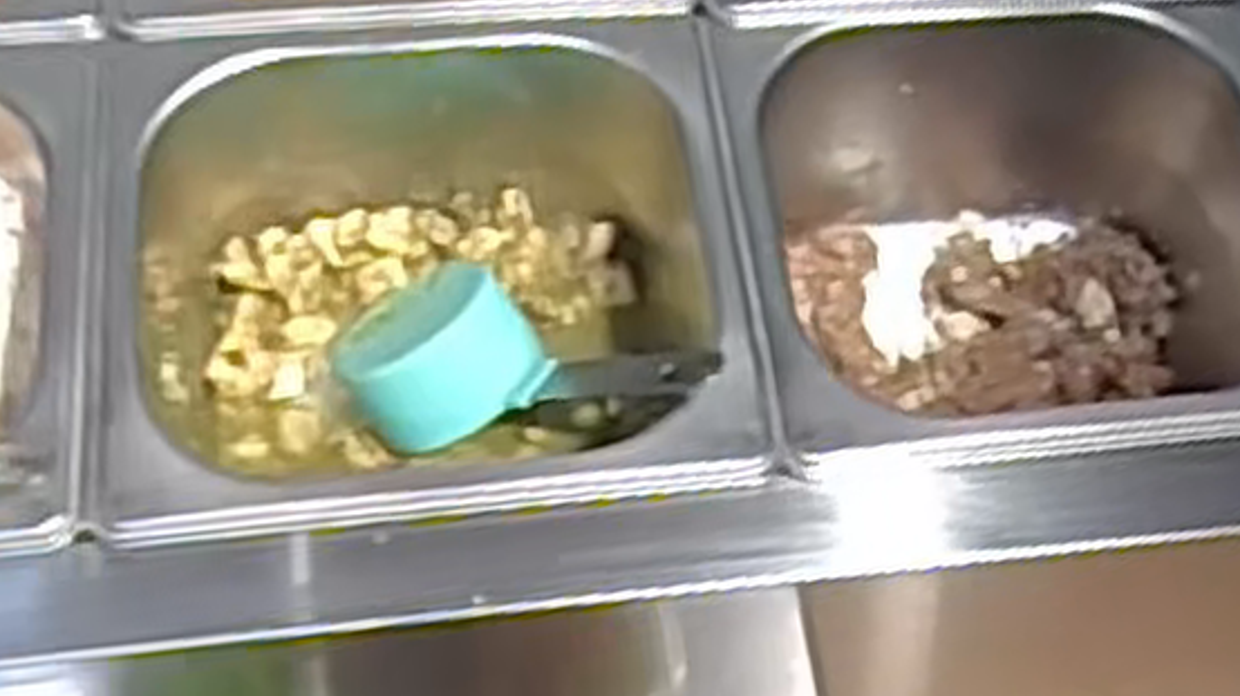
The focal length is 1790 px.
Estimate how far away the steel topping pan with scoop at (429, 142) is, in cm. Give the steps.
Edges: (96, 303), (744, 298)
True size ≈ 18.9 cm
Size in pixels = √((744 - 96)² + (303 - 298)²) = 648 px
Distance from the camera = focal length × true size / size in pixels = 1790 × 18.9 / 648 = 52.2 cm
